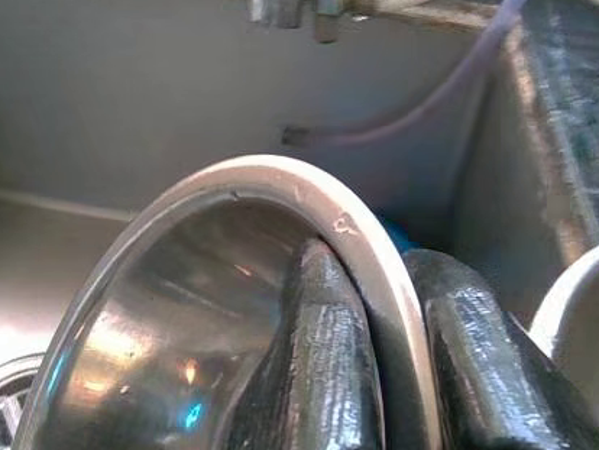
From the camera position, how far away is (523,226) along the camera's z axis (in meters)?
0.242

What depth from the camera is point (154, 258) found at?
0.492 feet

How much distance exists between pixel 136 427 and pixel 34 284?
0.359 meters

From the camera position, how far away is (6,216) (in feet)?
1.727

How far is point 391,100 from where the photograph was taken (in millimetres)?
402

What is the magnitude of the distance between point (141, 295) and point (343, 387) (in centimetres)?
10.6

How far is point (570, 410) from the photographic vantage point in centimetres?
6.0

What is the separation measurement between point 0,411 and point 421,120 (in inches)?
13.67

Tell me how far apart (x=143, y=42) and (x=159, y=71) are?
0.075 feet

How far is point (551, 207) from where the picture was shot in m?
0.212

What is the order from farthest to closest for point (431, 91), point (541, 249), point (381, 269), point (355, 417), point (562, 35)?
point (431, 91) → point (562, 35) → point (541, 249) → point (381, 269) → point (355, 417)

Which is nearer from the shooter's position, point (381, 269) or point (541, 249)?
point (381, 269)

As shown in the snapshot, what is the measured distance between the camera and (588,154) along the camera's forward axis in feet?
0.756

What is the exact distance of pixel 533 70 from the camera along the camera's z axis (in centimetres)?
29.3

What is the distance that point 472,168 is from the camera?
381mm

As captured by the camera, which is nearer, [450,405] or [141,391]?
[450,405]

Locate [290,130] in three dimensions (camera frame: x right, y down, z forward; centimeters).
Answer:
(-0.6, -7.1, 44.0)

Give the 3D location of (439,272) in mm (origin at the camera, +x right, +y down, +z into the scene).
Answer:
(20, 7, 82)

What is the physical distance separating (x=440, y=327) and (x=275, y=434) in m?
0.025

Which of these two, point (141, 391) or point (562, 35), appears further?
point (562, 35)

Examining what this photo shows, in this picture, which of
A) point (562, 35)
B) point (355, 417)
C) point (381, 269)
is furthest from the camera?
point (562, 35)

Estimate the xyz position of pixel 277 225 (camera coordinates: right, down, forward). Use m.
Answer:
(-0.004, 0.000, 0.119)
